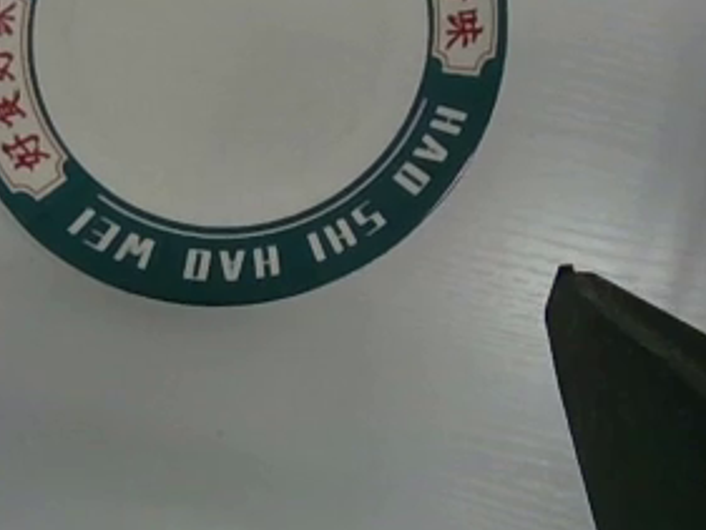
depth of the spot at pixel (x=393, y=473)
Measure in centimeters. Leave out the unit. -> 31.7
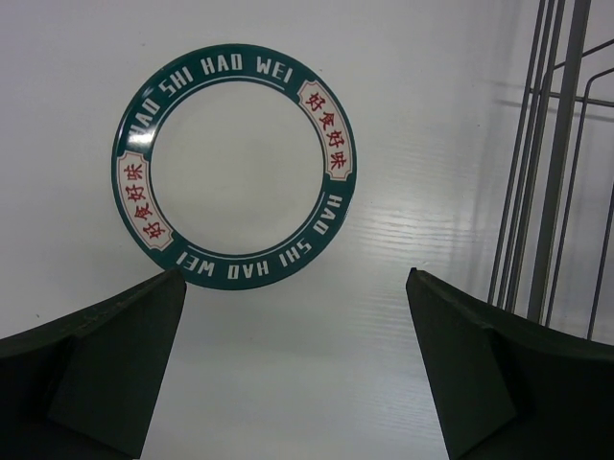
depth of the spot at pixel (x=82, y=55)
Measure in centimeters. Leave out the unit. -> 29.2
